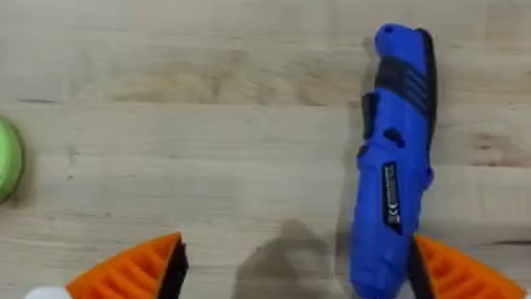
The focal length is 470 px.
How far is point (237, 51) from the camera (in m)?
0.390
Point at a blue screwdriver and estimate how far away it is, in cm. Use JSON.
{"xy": [401, 102], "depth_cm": 34.1}
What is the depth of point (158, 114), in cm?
38.7
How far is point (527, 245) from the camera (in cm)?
36.2
